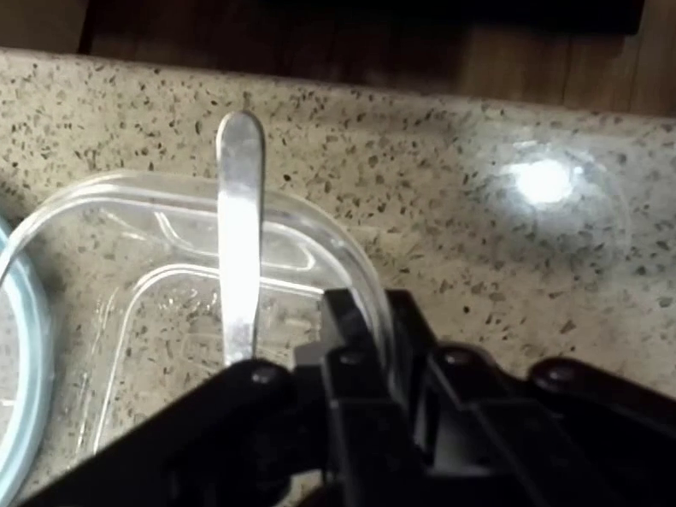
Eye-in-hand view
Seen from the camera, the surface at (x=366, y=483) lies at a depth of 8.5 centimeters.
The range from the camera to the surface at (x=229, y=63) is 118.3 centimeters.
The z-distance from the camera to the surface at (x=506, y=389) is 12.2 centimeters.
